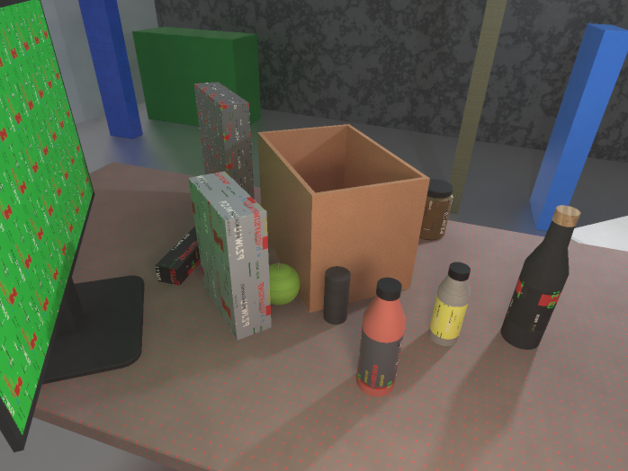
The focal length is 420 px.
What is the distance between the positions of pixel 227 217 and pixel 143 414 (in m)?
0.28

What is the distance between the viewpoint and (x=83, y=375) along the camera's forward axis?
23.42 inches

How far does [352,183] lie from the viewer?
926 mm

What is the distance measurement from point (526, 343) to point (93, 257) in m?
0.80

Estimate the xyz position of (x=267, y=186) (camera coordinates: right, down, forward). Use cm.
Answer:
(-9.1, -9.7, 84.3)

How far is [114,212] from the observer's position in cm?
100.5

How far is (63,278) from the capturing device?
1.941ft

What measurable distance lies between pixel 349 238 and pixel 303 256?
3.27 inches

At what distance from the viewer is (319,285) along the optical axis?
0.70 metres

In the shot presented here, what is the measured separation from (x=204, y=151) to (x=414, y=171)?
522mm

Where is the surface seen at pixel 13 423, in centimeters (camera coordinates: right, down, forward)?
(-27.4, 17.2, 39.0)

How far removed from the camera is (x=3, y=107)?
47.7 cm

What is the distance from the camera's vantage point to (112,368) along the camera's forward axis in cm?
60.4

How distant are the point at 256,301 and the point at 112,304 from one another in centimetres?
26.0

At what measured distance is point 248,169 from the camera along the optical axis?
88.0 centimetres

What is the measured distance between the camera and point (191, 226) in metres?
0.96

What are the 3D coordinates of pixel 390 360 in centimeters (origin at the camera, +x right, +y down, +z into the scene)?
(9.8, 16.2, 54.1)

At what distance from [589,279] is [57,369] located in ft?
3.05
